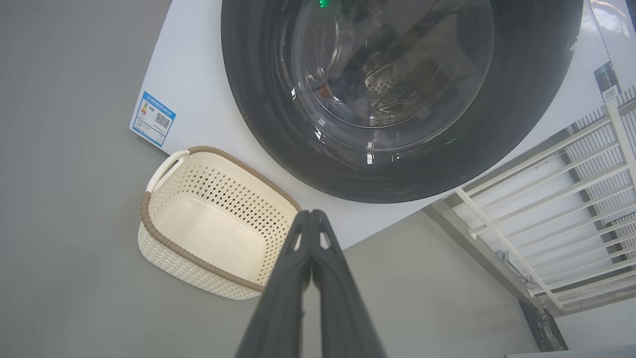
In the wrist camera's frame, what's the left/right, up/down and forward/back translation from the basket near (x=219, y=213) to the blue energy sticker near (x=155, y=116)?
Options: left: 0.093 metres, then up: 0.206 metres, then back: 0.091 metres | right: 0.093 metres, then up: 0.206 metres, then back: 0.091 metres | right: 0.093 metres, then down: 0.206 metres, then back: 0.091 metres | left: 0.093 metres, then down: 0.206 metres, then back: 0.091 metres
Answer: left: 0.093 metres, then up: 0.206 metres, then back: 0.091 metres
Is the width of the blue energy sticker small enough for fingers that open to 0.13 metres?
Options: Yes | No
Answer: Yes
